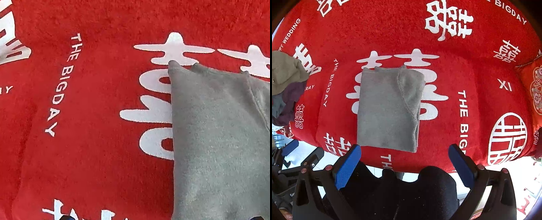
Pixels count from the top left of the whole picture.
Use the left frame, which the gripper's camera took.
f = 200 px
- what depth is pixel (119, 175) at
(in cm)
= 35.7
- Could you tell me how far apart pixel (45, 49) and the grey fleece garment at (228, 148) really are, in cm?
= 48.2
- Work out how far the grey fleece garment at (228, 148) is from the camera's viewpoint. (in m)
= 0.278
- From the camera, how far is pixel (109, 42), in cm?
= 47.5
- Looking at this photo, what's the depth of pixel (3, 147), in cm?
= 41.6
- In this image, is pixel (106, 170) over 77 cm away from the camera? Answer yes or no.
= No
